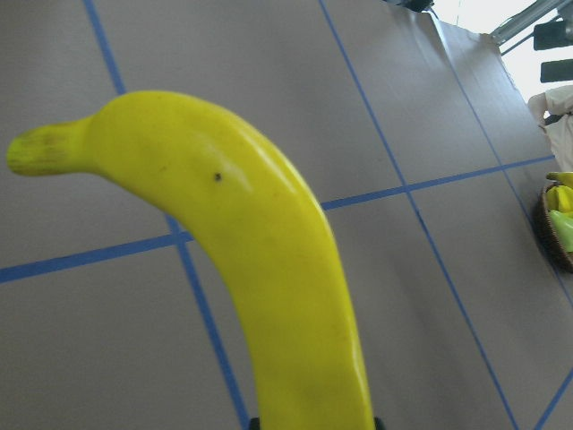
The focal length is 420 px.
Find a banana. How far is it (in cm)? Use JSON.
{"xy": [180, 151], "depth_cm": 12.0}
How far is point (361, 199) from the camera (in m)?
0.565
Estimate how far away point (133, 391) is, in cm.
31.2
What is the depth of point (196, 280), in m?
0.375
